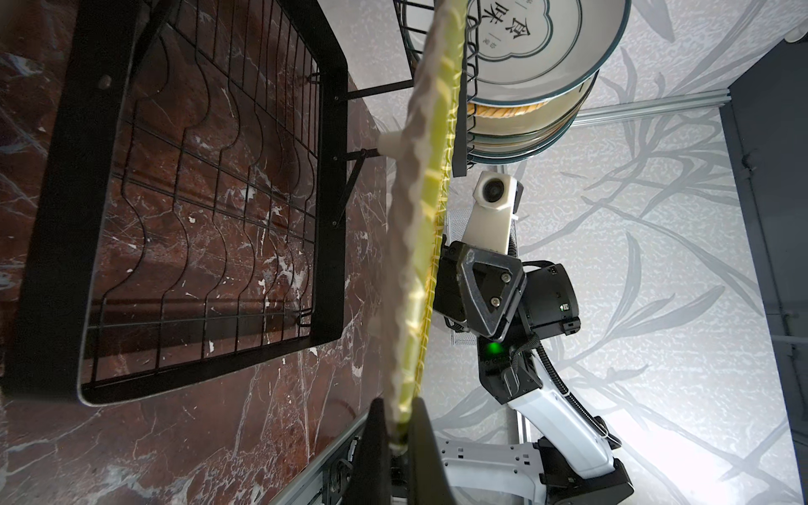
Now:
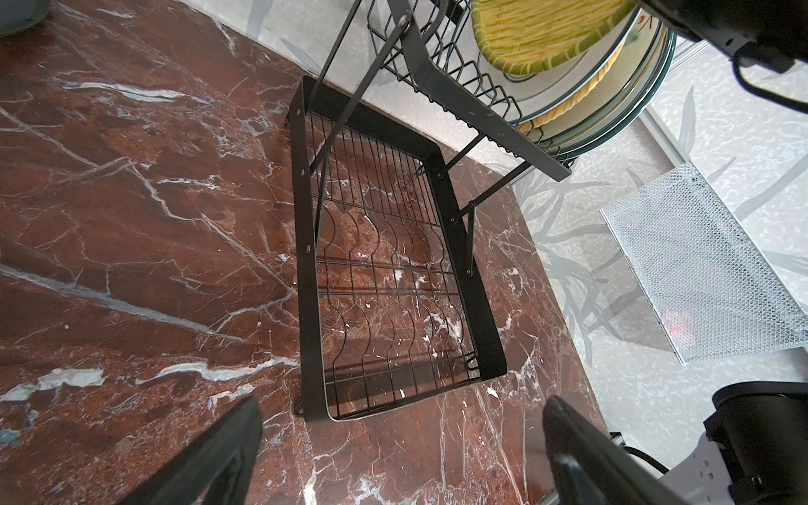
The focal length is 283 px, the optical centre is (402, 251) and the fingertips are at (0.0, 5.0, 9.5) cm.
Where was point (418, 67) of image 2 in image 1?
out of view
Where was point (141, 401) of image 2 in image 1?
out of view
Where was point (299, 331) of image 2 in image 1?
[33, 224]
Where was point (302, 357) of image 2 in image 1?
[28, 272]
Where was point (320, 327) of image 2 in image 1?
[100, 227]
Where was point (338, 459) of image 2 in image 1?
[67, 444]
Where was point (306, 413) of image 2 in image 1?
[13, 379]
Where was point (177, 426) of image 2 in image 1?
out of view
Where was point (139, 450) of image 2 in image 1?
out of view
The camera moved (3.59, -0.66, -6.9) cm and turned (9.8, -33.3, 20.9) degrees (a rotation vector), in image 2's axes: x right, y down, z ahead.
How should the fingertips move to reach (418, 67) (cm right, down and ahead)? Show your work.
Same point in image 1: out of view, so can't triangulate
Depth ≈ 20.2 cm
Right of the camera ≈ 1.2 cm
Down from the camera ≈ -12.3 cm
Offset = (right, down, depth) − fingertips = (1.2, -12.3, 20.2) − (0.0, 5.0, 9.5) = (1.2, -17.3, 10.7) cm
Would closing now pinch that exact spot? no
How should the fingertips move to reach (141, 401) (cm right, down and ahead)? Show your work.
Same point in image 1: out of view, so can't triangulate
Depth ≈ 21.8 cm
Right of the camera ≈ -20.1 cm
Down from the camera ≈ 10.9 cm
Offset = (right, down, depth) − fingertips = (-20.1, 10.9, 21.8) − (0.0, 5.0, 9.5) = (-20.1, 5.9, 12.3) cm
Would closing now pinch that exact spot? no
